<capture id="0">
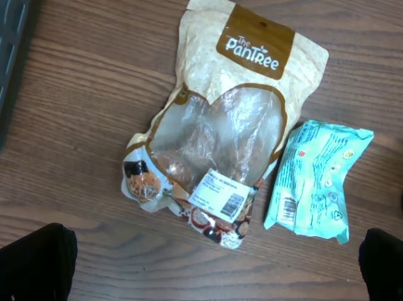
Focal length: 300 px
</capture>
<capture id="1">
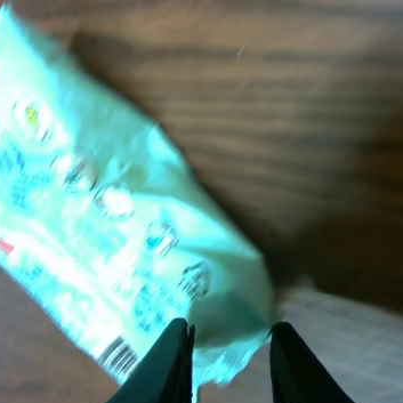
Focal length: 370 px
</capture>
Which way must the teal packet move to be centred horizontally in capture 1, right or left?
Right.
